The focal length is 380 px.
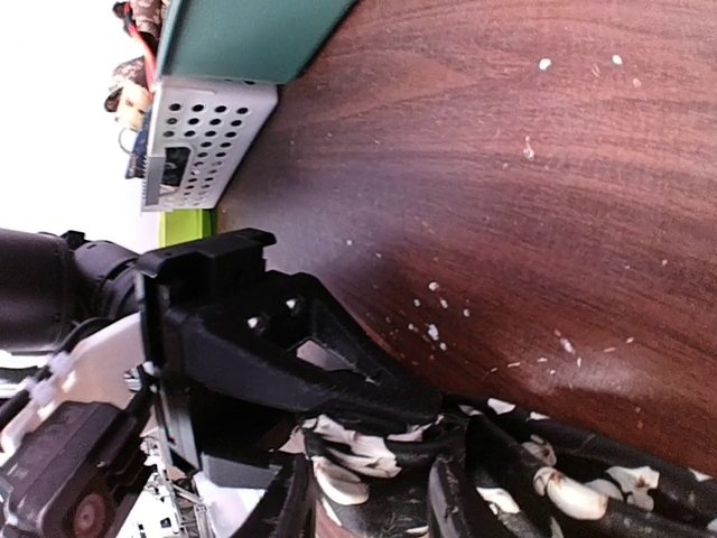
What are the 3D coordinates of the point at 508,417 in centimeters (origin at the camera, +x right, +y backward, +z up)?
(4.1, -9.8, -4.3)

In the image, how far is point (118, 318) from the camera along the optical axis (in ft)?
0.461

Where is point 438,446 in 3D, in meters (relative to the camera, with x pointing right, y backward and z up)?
(0.020, -0.095, -0.049)

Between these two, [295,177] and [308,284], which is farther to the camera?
[295,177]

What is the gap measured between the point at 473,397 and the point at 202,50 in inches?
7.61

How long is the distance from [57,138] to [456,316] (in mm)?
757

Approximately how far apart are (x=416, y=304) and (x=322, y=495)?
0.072m

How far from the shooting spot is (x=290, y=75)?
20.1cm

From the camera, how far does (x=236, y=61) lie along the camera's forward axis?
174 millimetres

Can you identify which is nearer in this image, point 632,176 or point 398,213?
point 632,176

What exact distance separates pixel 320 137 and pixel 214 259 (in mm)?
95

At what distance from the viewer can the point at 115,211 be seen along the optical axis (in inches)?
24.59

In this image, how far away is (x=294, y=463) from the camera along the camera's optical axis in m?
0.083

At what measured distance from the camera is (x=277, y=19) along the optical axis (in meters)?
0.152

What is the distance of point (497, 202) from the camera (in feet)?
0.338

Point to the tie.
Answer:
(359, 460)

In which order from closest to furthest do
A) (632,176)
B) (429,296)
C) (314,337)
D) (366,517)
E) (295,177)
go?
(632,176), (366,517), (429,296), (314,337), (295,177)

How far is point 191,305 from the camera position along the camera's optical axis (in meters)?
0.118
